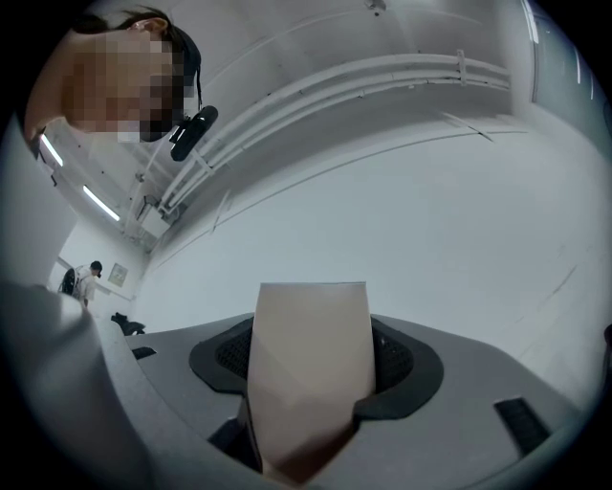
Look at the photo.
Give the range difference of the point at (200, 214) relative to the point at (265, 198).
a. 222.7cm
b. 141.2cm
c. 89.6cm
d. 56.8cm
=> c
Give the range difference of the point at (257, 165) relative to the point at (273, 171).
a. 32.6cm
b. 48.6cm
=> a
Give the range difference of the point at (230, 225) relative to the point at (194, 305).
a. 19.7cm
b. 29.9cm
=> b
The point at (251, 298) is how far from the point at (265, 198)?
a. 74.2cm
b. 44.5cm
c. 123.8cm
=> a
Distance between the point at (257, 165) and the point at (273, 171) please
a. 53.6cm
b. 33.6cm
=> a
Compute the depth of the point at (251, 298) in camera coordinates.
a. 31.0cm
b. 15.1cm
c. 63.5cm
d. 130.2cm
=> c
